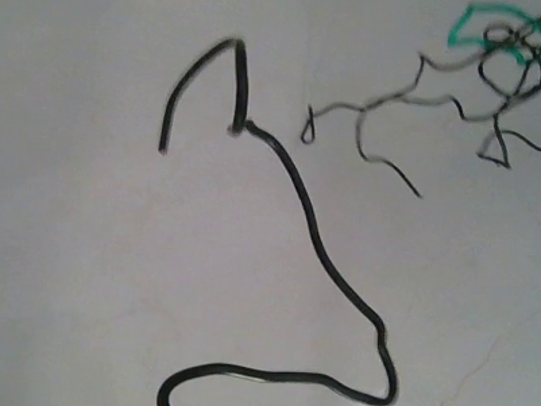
Query: Which is closer to the camera if you compare pixel 302,69 and pixel 29,201?
A: pixel 302,69 B: pixel 29,201
Result: B
Query: Which is closer to the camera if you compare pixel 511,395 and pixel 78,200?
A: pixel 511,395 B: pixel 78,200
Result: B
Query: Which is closer to the camera if you compare pixel 166,182 and pixel 321,10?
A: pixel 166,182 B: pixel 321,10
Result: A
Query: How much distance separates the camera from pixel 132,341?
A: 23 centimeters B: 50 centimeters C: 109 centimeters D: 11 centimeters
Result: A
Query: distance from pixel 511,395 to pixel 29,201?
A: 15 centimeters B: 20 centimeters C: 40 centimeters D: 29 centimeters
Result: D
